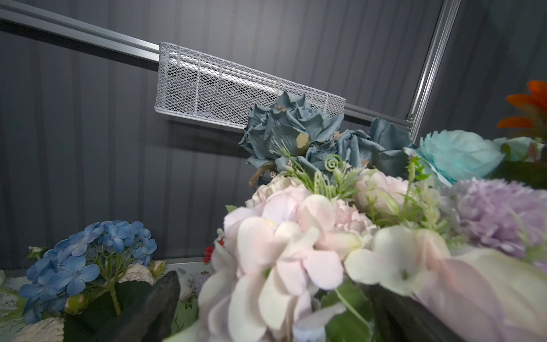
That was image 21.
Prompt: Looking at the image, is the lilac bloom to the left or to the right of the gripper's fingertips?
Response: Left.

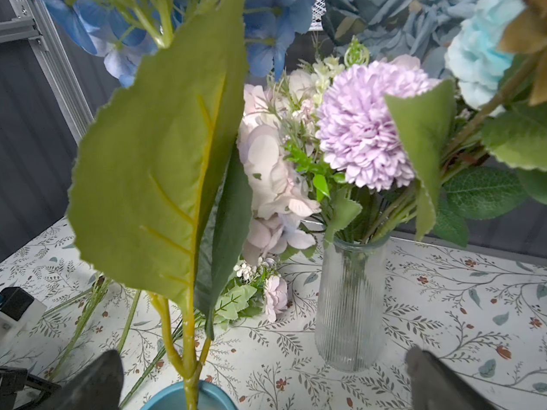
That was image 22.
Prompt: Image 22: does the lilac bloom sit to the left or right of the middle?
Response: Right.

